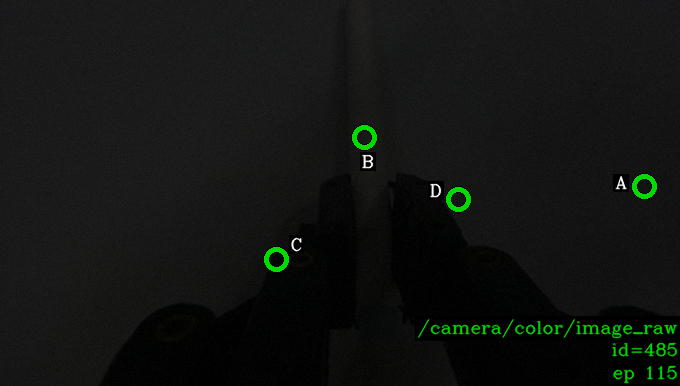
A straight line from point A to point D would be 72 mm long.
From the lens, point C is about 71 mm away.
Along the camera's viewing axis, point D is 124 mm out.
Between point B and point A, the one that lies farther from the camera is point A.
